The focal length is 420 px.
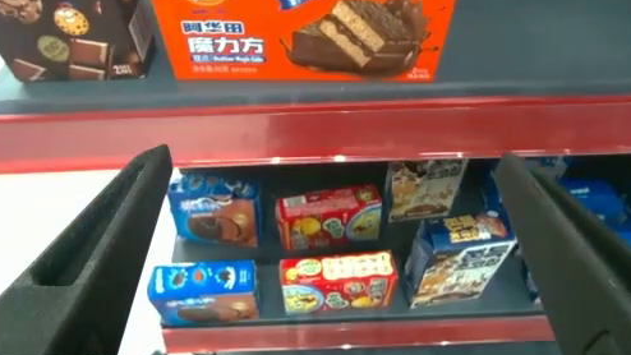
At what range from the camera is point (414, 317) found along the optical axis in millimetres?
559

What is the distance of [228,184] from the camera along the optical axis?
0.582 meters

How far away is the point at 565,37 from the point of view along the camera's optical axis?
0.299 m

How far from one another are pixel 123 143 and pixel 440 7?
207 millimetres

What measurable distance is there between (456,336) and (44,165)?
1.741ft

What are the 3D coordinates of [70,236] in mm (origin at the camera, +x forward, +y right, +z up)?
(86, -52, -12)

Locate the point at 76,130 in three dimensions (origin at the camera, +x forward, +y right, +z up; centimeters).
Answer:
(25.9, -15.2, 3.0)

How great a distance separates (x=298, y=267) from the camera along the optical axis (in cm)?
52.3

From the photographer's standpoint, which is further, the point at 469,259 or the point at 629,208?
the point at 629,208

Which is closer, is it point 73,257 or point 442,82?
point 73,257

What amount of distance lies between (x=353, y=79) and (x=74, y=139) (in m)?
0.182

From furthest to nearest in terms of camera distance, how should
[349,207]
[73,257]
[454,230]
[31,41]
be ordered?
[349,207] → [454,230] → [31,41] → [73,257]

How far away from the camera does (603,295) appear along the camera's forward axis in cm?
8.2

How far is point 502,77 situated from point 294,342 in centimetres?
43.7

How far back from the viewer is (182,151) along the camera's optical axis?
26.9 cm

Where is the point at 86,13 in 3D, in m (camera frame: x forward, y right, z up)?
(0.237, -0.132, 0.095)

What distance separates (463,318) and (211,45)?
48.6 cm

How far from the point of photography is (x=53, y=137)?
260mm

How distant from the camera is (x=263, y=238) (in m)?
0.630

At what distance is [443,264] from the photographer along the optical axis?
0.494m

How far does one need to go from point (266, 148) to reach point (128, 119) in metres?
0.088

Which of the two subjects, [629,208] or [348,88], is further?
[629,208]

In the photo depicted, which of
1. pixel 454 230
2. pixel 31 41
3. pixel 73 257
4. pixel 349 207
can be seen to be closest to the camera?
pixel 73 257
